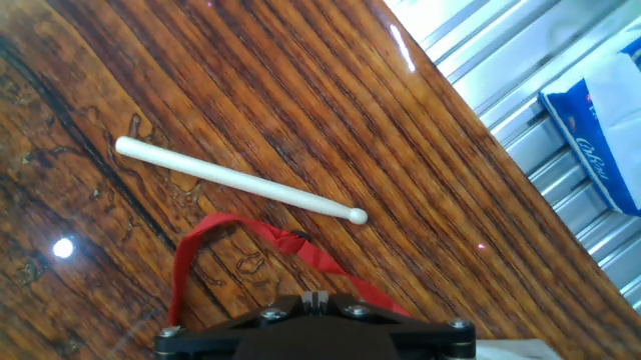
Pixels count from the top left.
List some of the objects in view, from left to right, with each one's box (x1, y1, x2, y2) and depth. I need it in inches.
- white drumstick: [115, 137, 368, 224]; 15.0 in
- red fabric strap: [169, 213, 409, 326]; 15.7 in
- blue and white packet: [539, 28, 641, 216]; 14.8 in

